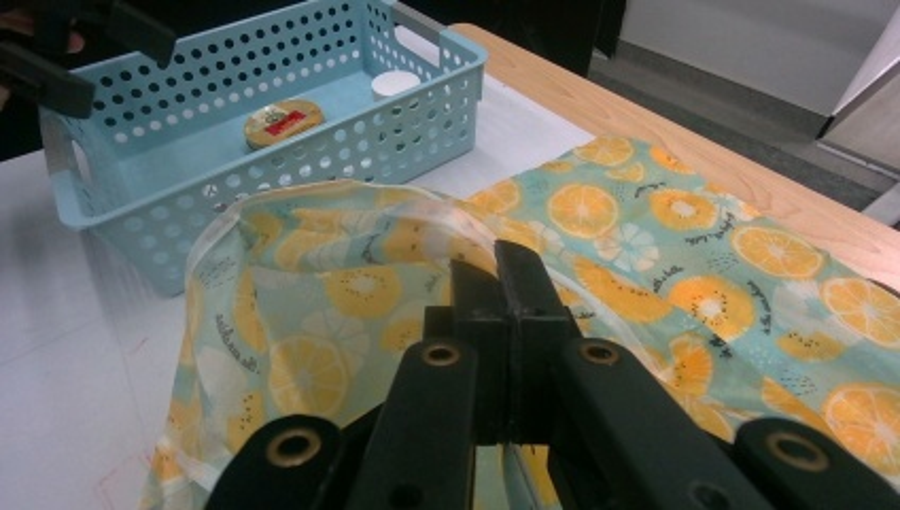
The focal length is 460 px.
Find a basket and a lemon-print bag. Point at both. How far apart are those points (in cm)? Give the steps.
Basket: pixel (153, 164), depth ≈ 40.9 cm
Lemon-print bag: pixel (758, 328), depth ≈ 26.6 cm
Gap across the image ≈ 46.0 cm
Depth gap = 40.9 - 26.6 = 14.3 cm
Straight-line distance = √(gap across the image² + depth gap²) = √(46.0² + 14.3²) = 48.2 cm
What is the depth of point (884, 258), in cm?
32.4
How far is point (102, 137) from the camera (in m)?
0.40
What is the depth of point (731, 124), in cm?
143.4
